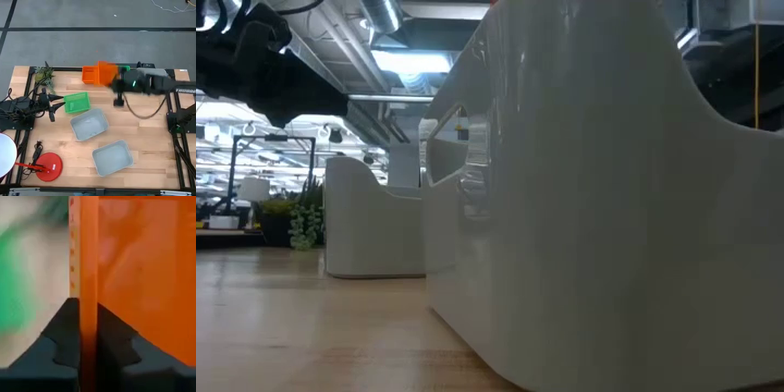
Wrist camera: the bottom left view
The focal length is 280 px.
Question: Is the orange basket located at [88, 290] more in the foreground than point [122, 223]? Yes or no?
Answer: yes

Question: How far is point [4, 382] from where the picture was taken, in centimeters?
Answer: 3.4

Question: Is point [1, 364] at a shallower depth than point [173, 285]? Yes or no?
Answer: no

